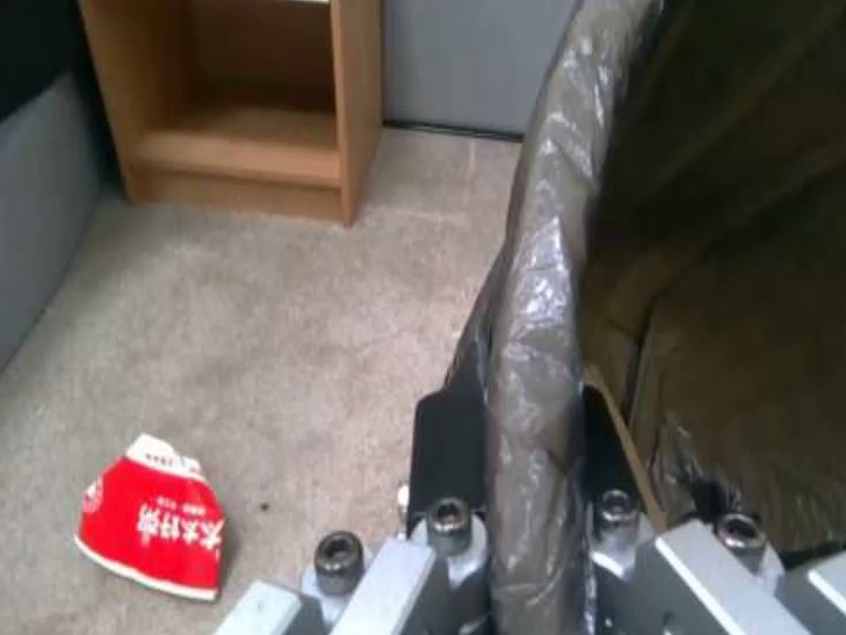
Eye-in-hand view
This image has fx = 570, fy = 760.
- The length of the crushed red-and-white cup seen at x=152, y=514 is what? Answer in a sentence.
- I make the crushed red-and-white cup seen at x=152, y=514 about 150 millimetres.
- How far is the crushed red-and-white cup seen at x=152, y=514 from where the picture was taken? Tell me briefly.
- Somewhere near 568 millimetres.
